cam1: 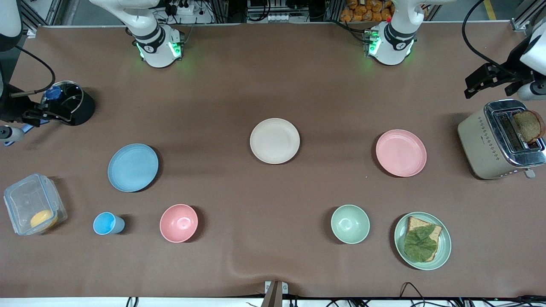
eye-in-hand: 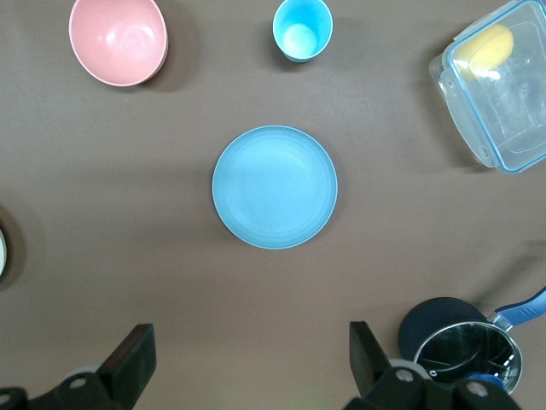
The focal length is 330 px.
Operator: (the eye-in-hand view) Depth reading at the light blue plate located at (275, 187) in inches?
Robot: 21.3 in
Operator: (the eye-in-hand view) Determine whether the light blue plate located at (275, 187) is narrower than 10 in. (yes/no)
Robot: yes
